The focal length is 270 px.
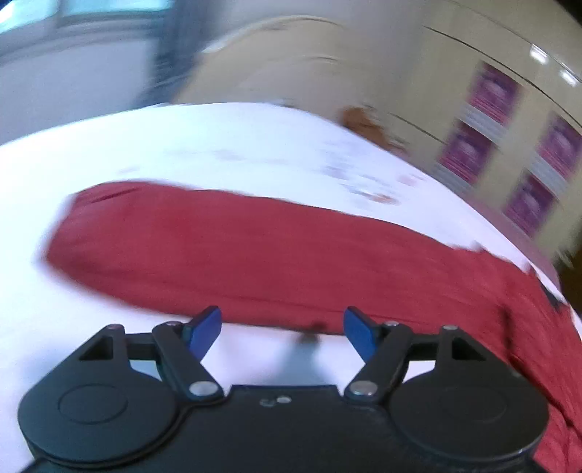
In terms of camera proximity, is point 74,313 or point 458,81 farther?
point 458,81

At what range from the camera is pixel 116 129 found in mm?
363

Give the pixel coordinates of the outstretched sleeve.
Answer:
[226,251]

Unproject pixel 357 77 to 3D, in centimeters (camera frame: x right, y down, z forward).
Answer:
(48.0, -107.0, 145.0)

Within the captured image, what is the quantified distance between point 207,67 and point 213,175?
0.747 meters

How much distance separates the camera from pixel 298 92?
1214 mm

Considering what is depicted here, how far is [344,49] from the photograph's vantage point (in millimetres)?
1199

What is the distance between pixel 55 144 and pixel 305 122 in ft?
1.839

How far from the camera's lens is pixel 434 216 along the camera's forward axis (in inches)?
17.86

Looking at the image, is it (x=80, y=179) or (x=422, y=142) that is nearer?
(x=80, y=179)

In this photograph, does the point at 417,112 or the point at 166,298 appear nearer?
the point at 166,298

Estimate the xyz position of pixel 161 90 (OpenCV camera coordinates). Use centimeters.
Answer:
(-40.5, -53.2, 76.1)

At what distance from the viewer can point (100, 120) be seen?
374mm

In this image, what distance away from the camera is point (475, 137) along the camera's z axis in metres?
1.786

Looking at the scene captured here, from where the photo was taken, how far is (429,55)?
5.550 feet

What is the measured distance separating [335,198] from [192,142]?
0.236 m

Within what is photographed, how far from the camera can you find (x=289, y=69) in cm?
106.7

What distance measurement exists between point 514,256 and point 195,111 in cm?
78.6
